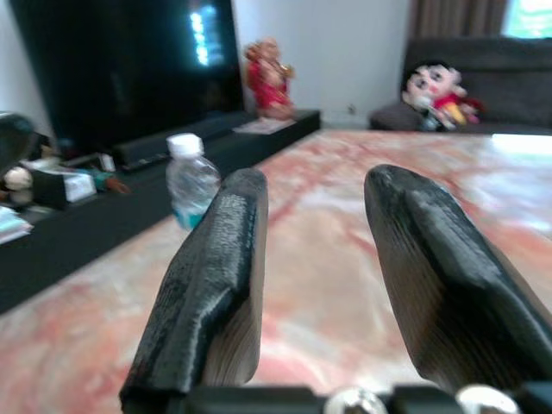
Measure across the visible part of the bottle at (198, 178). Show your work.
Physical size: about 5.6 cm
Opposite edges: (168, 186), (219, 174)
Size in the image = sqrt((219 - 168)^2 + (186 - 174)^2) = 52 px
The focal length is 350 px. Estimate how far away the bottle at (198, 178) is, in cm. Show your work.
Distance = focal length * physical size / size in the image = 350 * 5.6 / 52 = 37.7 cm
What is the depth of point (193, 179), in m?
0.370
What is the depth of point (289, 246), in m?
0.411
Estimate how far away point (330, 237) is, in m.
0.421
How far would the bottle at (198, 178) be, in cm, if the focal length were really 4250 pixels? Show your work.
Distance = focal length * physical size / size in the image = 4250 * 5.6 / 52 = 457.7 cm
